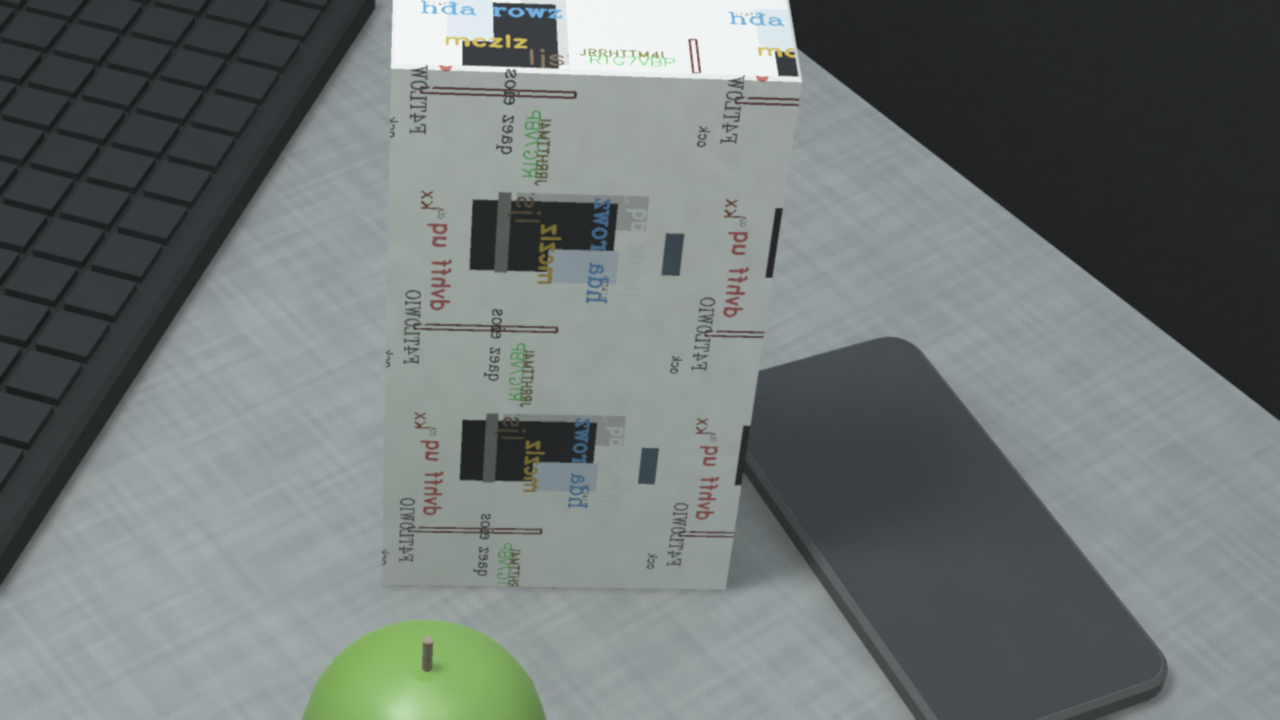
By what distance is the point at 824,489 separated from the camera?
2.440 feet

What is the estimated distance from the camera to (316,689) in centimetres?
63.1

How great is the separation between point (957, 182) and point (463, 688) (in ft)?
1.059

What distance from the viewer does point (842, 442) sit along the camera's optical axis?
2.489 feet

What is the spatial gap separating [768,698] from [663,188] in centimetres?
15.3

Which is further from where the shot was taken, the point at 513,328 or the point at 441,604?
the point at 441,604

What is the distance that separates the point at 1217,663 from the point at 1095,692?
0.145 feet

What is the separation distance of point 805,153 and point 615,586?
0.213 meters

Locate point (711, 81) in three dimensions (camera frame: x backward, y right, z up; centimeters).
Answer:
(-60.2, 1.7, 6.5)

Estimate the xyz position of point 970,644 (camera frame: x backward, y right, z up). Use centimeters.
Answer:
(-70.4, 9.0, -7.8)

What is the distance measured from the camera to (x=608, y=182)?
621 mm

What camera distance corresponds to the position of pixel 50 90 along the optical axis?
84.1 centimetres

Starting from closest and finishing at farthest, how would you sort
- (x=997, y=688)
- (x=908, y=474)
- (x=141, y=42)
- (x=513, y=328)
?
1. (x=513, y=328)
2. (x=997, y=688)
3. (x=908, y=474)
4. (x=141, y=42)

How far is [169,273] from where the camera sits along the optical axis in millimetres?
781

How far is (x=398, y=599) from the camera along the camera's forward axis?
2.331 feet

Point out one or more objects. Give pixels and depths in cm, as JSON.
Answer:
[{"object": "phone", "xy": [939, 544], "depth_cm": 73.1}]

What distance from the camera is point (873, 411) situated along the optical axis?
770 millimetres

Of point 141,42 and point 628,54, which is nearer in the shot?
point 628,54
